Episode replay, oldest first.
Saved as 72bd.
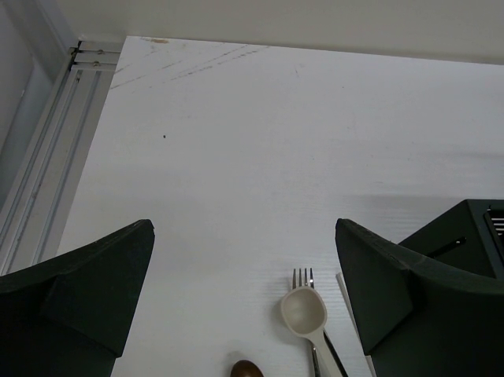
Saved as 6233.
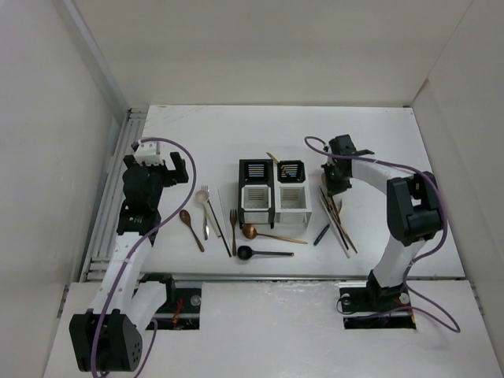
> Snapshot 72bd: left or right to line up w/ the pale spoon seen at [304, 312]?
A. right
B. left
A.
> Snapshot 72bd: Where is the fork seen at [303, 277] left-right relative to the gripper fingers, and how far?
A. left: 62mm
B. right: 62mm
B.
